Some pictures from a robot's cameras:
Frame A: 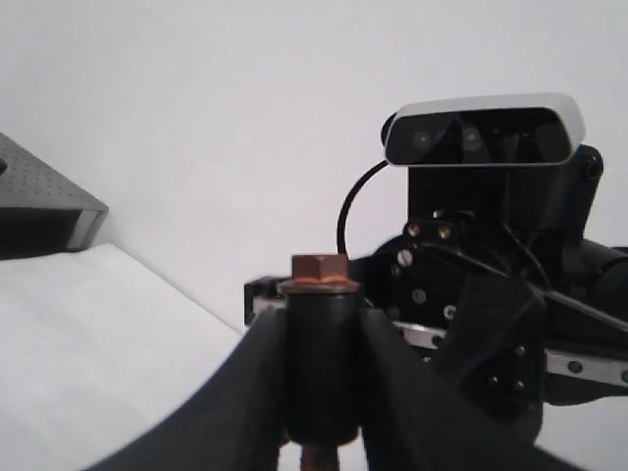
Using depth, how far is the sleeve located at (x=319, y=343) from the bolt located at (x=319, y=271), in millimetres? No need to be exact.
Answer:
17
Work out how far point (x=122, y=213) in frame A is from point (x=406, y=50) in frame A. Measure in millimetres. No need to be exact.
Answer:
544
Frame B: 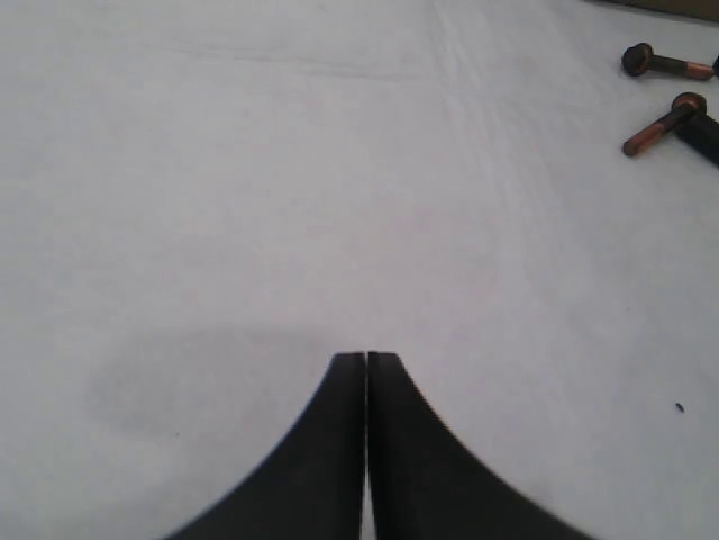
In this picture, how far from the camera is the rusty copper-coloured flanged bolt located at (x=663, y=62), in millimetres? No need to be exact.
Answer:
376
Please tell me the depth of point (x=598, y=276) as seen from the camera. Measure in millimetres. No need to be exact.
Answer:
269
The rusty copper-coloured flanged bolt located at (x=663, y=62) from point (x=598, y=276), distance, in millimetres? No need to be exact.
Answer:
196
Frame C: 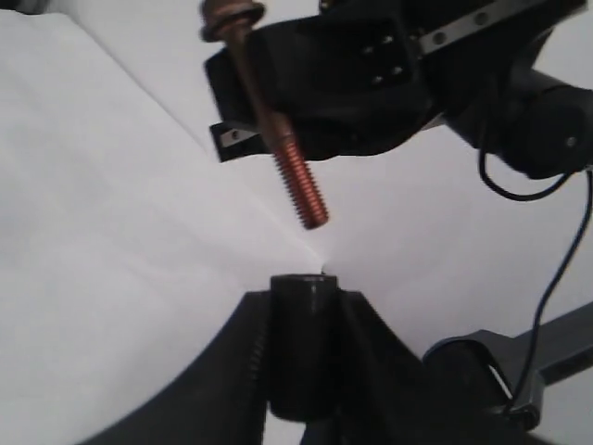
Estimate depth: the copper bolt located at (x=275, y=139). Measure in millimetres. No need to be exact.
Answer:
153
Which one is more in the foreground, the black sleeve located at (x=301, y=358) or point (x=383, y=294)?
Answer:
black sleeve located at (x=301, y=358)
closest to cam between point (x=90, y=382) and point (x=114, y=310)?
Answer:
point (x=90, y=382)
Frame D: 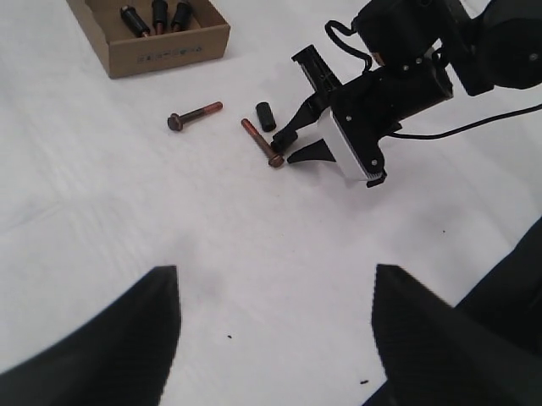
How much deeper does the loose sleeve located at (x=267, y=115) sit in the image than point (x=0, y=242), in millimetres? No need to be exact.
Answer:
144
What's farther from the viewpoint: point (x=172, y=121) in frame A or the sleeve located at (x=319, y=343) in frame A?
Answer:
point (x=172, y=121) in frame A
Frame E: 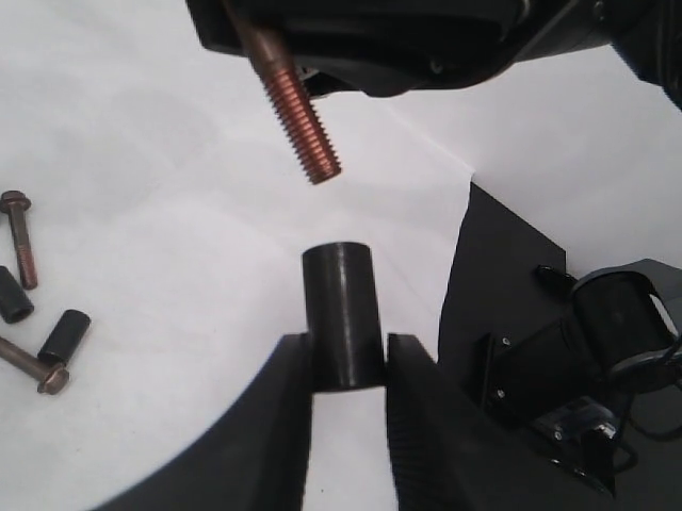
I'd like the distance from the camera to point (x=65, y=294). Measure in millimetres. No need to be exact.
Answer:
366
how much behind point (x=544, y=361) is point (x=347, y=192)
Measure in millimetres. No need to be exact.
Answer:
118
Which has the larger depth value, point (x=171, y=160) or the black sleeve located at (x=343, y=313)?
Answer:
point (x=171, y=160)
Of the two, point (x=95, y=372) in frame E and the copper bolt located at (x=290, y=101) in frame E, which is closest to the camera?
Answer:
copper bolt located at (x=290, y=101) in frame E
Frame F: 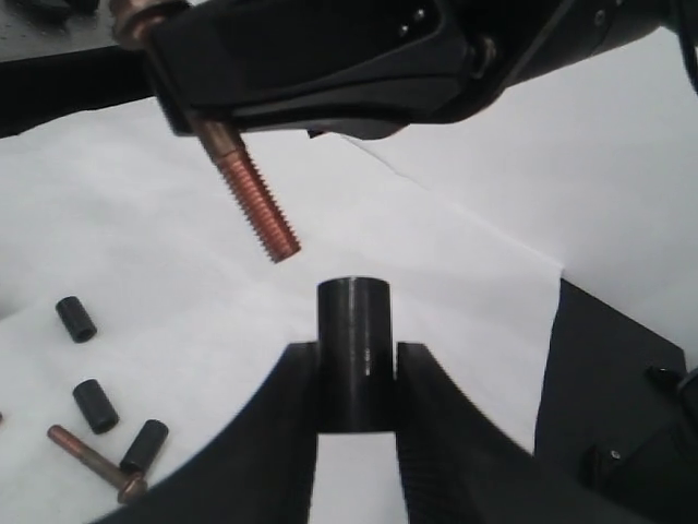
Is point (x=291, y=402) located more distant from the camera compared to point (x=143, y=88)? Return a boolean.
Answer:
false
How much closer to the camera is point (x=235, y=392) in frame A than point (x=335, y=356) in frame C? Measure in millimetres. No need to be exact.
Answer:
25
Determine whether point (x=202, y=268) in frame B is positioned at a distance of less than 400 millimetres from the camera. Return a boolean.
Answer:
true
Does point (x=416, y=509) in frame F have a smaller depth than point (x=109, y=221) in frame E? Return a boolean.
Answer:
true
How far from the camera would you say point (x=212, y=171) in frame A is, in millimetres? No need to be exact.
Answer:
802
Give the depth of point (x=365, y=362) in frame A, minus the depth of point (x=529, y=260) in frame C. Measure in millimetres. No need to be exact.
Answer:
-639
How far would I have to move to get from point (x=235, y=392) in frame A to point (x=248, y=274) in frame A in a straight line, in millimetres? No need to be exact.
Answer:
728
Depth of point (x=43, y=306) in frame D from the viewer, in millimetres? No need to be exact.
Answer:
357
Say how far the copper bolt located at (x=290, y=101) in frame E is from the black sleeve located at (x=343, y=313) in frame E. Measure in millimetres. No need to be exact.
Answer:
47
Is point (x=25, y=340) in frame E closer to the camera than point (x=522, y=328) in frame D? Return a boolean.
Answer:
true
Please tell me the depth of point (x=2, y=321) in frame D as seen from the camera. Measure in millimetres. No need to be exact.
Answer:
343
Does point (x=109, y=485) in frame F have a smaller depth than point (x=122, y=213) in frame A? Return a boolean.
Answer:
true
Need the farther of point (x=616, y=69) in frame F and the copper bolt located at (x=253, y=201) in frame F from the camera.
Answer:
point (x=616, y=69) in frame F
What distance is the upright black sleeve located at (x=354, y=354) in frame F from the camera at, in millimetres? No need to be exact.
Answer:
114
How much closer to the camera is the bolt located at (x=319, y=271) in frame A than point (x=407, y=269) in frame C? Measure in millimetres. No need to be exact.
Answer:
674
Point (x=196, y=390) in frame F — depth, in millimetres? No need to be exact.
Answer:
420
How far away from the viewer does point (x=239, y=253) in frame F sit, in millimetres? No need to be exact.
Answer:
555
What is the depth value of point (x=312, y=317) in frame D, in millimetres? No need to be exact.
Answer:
420
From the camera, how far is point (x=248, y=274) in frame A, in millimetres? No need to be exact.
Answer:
798
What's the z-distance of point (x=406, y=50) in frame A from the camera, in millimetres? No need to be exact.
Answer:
720
